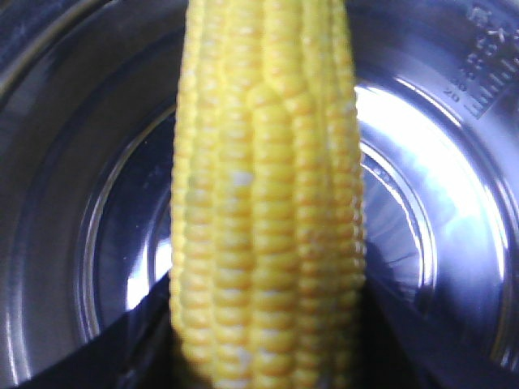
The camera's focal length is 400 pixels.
> Measure how far the corn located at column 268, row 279 is from the gripper's fingertips. Measure in m. Just the number.
0.040
